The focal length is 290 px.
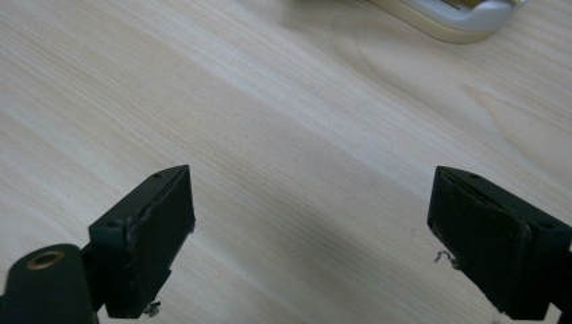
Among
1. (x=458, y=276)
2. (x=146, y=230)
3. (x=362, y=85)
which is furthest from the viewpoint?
(x=362, y=85)

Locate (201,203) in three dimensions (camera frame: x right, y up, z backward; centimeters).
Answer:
(-4.2, -2.1, -14.8)

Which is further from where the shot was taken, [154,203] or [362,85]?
[362,85]

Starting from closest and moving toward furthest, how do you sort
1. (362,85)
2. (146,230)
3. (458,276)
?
(146,230) → (458,276) → (362,85)

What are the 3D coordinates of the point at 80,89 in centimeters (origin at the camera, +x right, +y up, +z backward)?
(-11.6, 4.1, -16.4)

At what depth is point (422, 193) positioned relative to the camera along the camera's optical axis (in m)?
0.149

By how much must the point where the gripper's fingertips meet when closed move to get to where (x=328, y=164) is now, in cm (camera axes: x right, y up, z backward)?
(1.4, 0.5, -4.1)

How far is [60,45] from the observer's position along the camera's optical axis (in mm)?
171

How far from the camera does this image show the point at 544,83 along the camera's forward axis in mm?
164

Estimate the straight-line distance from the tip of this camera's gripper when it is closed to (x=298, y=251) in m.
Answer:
0.048

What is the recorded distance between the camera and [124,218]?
0.064m

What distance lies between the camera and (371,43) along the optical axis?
0.559 ft

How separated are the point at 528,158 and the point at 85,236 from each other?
0.231 m

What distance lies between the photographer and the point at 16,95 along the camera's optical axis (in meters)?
0.163

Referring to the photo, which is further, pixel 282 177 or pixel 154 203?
pixel 282 177

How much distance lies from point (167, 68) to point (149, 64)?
0.038 feet

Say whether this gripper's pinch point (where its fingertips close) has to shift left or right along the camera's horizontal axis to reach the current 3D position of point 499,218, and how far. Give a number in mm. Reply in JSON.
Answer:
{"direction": "right", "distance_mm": 41}

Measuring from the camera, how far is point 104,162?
15.4 cm

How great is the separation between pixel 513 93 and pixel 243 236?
16.7cm

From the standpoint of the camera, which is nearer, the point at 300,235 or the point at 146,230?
the point at 146,230

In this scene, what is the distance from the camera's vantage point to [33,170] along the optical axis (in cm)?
15.3

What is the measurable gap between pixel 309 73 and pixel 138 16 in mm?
110

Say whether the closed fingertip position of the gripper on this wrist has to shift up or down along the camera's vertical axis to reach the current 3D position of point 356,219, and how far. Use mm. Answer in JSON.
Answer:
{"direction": "down", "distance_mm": 22}

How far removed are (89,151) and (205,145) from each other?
0.062m

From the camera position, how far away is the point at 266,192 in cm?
15.0

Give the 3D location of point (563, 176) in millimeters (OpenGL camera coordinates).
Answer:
(144, -8, -151)

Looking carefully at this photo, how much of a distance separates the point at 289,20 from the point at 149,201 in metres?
0.144
